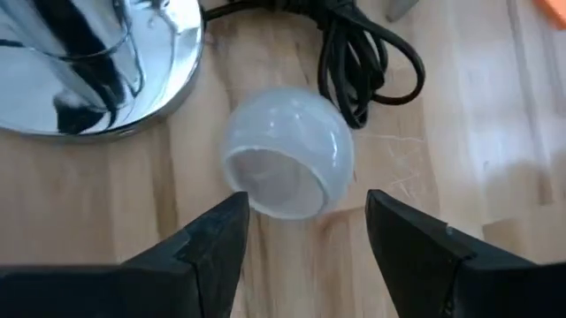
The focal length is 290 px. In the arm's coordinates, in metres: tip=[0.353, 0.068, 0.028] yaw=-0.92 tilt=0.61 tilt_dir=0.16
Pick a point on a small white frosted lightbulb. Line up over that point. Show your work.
Small white frosted lightbulb: at (287, 163)
Spot straight below the gripper: (298, 207)
Offset right in the picture ≈ -0.009 m
Offset up in the picture ≈ 0.017 m
Picture right, in the arm's axes = (cos(yaw), sin(yaw)) = (cos(-0.92), sin(-0.92)) = (0.606, -0.796)
Picture up, in the arm's axes = (-sin(yaw), cos(yaw)) = (0.796, 0.606)
Move = offset right × picture right + offset up × picture up = -0.009 × (0.606, -0.796) + 0.017 × (0.796, 0.606) = (0.008, 0.017) m
Target = tip + move = (0.353, 0.068) + (0.008, 0.017) = (0.361, 0.085) m
Distance to move = √(0.008² + 0.017²) = 0.019 m
Lined up to begin with (within 0.02 m)? 0.019 < 0.02, so yes
